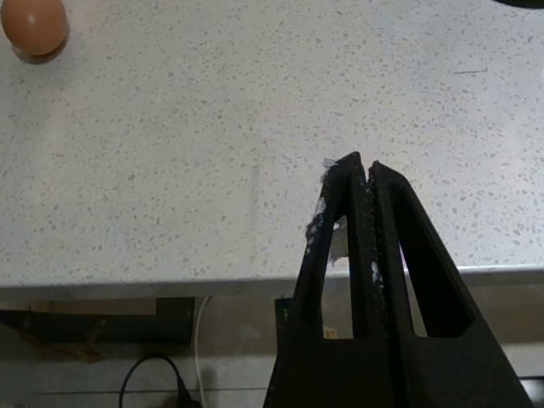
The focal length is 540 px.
Which is closer to the camera if you compare pixel 167,295 and pixel 233,377?
Pixel 167,295

Looking at this photo, is pixel 197,383 or pixel 381,8 farther from where the picture was taken?
Pixel 197,383

Give me the depth of pixel 144,369. I need it in cm. No need to be exact.
120 cm

depth of pixel 22,326
I need it in cm. No need to be exact.
106 cm

